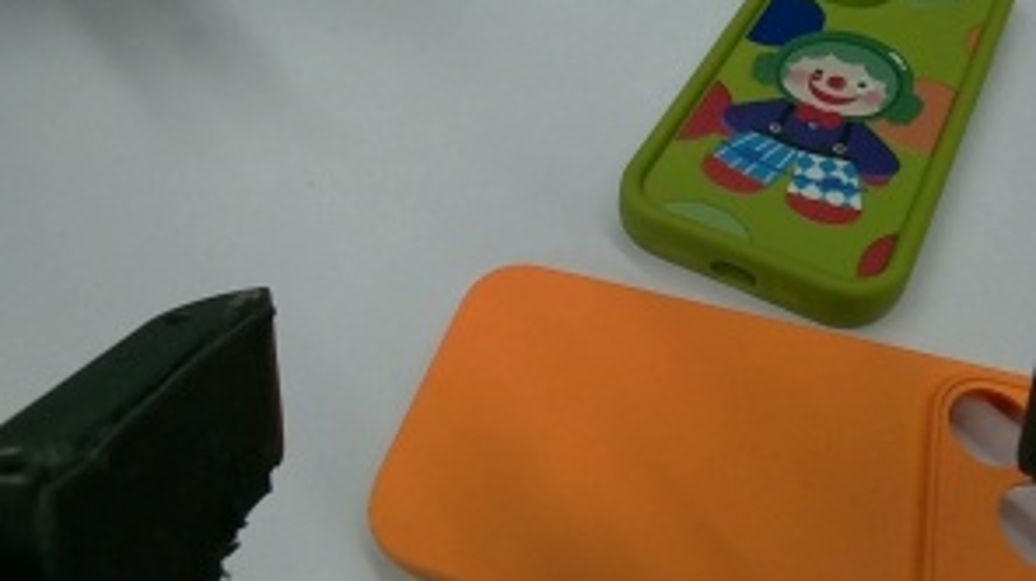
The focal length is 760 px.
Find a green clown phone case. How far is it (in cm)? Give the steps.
Position in the image: (782, 183)
Opposite edges: (701, 63), (949, 158)
Size in the image = sqrt((949 - 701)^2 + (158 - 63)^2) = 266 px
Actual size: about 7.4 cm
Distance = focal length * actual size / size in the image = 760 * 7.4 / 266 = 21.1 cm
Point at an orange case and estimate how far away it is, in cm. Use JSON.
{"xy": [680, 474], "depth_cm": 15.5}
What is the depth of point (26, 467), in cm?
5.5
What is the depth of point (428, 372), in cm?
17.4
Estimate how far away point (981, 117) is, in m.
0.222
